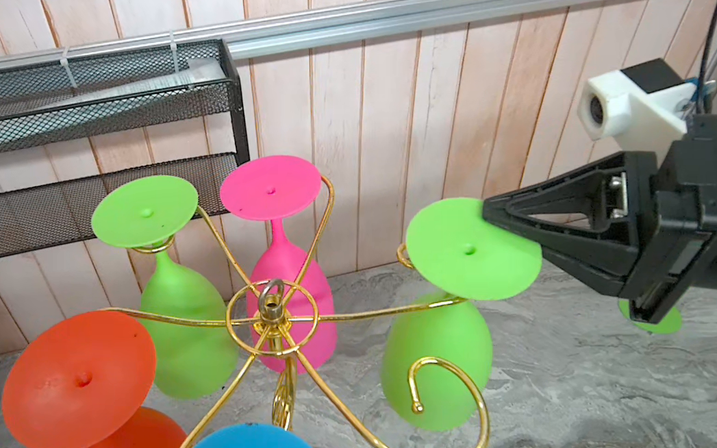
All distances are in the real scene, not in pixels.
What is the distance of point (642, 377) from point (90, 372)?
0.67 meters

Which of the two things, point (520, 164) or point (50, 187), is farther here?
point (520, 164)

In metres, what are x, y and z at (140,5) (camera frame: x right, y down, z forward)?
(-0.235, -0.219, 0.463)

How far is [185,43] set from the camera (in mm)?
453

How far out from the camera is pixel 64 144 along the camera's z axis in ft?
1.66

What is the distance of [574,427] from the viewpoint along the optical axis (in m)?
0.60

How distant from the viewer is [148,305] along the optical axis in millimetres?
343

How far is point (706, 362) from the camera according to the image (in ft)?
2.24

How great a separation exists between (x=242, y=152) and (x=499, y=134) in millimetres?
454

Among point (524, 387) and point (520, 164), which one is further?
point (520, 164)

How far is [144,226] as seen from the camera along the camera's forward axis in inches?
11.61

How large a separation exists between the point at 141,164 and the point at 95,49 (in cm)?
15.4

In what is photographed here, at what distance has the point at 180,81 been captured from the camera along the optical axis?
415 mm

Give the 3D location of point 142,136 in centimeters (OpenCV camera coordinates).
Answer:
(-27.2, -10.2, 53.8)

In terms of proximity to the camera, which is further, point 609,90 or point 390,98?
point 390,98

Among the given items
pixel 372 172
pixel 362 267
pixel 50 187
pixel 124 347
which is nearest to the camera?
pixel 124 347

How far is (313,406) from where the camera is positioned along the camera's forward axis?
58.1 centimetres

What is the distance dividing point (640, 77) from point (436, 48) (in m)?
0.34

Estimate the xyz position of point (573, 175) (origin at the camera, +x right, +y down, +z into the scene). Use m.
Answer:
(0.122, -0.026, 0.300)

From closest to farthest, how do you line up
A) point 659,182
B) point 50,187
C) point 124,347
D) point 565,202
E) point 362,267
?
point 124,347 < point 659,182 < point 565,202 < point 50,187 < point 362,267

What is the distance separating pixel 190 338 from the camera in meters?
0.36

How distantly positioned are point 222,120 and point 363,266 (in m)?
0.35

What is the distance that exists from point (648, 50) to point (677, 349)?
0.40 meters
